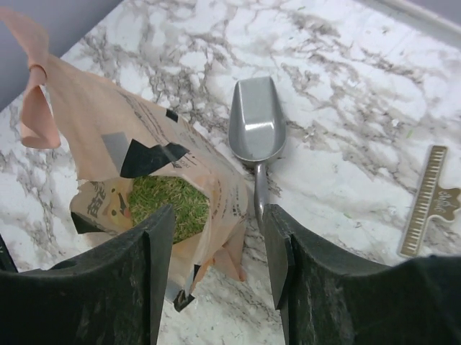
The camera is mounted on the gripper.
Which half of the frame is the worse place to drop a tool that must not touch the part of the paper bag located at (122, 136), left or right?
left
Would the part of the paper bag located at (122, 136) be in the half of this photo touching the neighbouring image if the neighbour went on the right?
no
